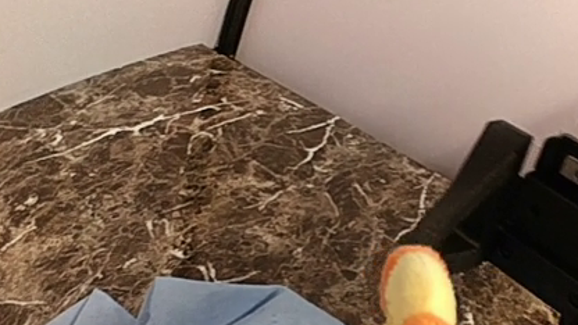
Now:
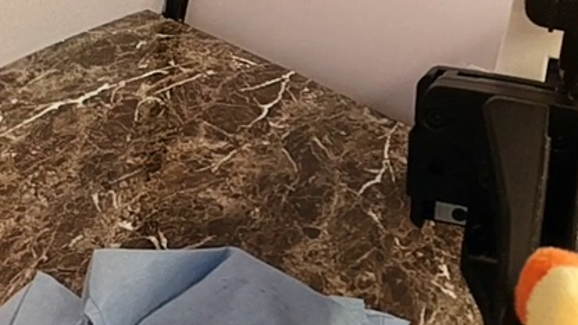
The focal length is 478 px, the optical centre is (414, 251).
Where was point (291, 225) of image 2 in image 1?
[330, 266]
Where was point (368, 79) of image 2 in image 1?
[409, 129]
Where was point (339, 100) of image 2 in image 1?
[380, 148]
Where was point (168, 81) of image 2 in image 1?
[220, 117]
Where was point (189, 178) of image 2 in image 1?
[238, 214]
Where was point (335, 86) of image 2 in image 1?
[378, 134]
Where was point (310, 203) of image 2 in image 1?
[349, 247]
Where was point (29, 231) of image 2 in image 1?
[86, 249]
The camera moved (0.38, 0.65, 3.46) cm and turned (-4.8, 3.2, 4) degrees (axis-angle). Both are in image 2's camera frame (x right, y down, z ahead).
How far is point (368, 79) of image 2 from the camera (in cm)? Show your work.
Same point in image 1: (409, 129)
Lens distortion: too large to triangulate
Depth by eye ~ 70.9 cm
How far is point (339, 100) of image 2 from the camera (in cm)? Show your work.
Same point in image 1: (380, 148)
Lens distortion: too large to triangulate
Depth by eye ~ 63.9 cm
